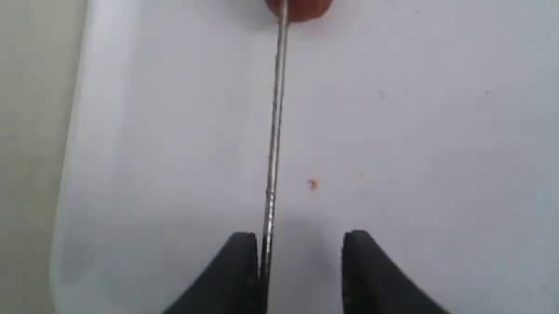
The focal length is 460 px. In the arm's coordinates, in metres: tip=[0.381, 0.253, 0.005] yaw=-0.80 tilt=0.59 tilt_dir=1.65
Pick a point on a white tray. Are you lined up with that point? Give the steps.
White tray: pixel (439, 116)
Spot straight below the gripper: (333, 248)
Gap right in the picture ~ 0.030 m
Gap up in the picture ~ 0.039 m
Picture right, in the arm's axes = (cos(yaw), sin(yaw)) = (cos(-0.80), sin(-0.80)) = (0.697, -0.717)
Picture up, in the arm's axes = (-sin(yaw), cos(yaw)) = (0.717, 0.697)
Move = gap right * picture right + gap up * picture up = 0.030 * (0.697, -0.717) + 0.039 * (0.717, 0.697) = (0.049, 0.006) m
New position = tip + move = (0.381, 0.253) + (0.049, 0.006) = (0.430, 0.259) m
Length of the move = sqrt(0.049**2 + 0.006**2) = 0.049 m
Lined up (within 0.02 m)? 0.049 >= 0.02, so no
